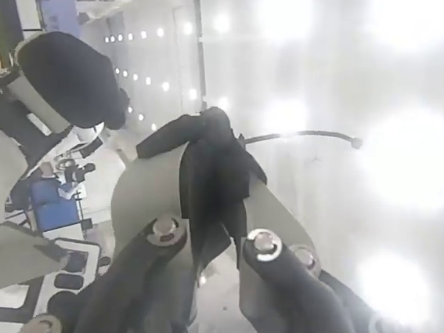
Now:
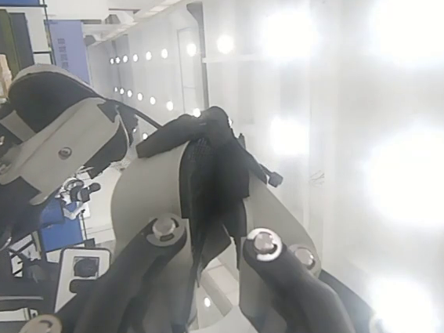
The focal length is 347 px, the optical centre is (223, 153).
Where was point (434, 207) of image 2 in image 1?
[426, 188]
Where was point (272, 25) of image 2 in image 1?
[269, 3]
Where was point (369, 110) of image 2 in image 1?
[364, 91]
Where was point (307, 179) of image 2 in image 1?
[302, 161]
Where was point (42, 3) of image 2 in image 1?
out of view
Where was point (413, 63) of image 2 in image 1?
[410, 43]
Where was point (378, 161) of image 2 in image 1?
[372, 143]
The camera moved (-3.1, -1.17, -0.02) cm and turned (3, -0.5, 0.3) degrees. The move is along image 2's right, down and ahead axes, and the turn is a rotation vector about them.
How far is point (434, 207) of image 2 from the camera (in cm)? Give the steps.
In image 1: (426, 188)
Lens distortion: small
Without the rotation = (426, 188) rotated by (-3, 0.5, -0.3) degrees = (432, 206)
Parallax in x = 432 - 434 = -2 px, too small to triangulate
Depth by eye ≈ 418.0 cm
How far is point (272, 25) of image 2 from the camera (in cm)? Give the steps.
In image 1: (269, 3)
Lens distortion: small
Without the rotation = (269, 3) rotated by (-3, 0.5, -0.3) degrees = (270, 24)
Parallax in x = 270 - 272 = -2 px, too small to triangulate
Depth by eye ≈ 565.8 cm
